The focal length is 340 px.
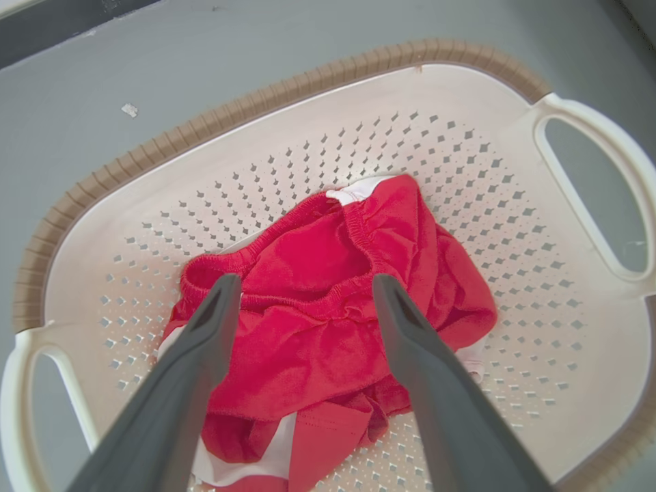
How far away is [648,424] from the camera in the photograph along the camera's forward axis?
0.514ft

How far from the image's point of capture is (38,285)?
0.146 metres

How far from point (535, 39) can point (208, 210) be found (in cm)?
41.2

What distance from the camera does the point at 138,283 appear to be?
0.214m

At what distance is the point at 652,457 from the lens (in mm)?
311

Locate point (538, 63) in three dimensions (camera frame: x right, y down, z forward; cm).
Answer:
(23.5, -20.5, 37.1)

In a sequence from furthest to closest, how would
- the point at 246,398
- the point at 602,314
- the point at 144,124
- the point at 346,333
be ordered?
1. the point at 144,124
2. the point at 346,333
3. the point at 246,398
4. the point at 602,314

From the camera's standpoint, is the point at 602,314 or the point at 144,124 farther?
the point at 144,124

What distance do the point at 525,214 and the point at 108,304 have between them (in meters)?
0.259

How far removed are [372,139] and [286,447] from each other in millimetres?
227

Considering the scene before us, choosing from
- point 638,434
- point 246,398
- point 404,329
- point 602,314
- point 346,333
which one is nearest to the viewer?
point 404,329

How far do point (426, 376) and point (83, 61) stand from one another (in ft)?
1.401

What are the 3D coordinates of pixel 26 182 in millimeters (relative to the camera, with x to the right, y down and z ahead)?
(-288, -61, 298)

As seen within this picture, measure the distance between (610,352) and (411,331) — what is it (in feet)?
0.558

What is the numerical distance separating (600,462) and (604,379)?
0.044m

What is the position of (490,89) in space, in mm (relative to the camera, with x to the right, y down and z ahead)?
(89, -86, 184)

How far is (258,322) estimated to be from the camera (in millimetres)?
258

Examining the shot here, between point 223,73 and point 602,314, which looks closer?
point 602,314

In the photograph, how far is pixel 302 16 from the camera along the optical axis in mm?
352

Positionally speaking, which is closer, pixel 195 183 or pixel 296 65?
pixel 195 183

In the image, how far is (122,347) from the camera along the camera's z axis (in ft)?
0.637

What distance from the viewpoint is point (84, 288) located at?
168 millimetres

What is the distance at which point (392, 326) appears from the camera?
0.089 metres
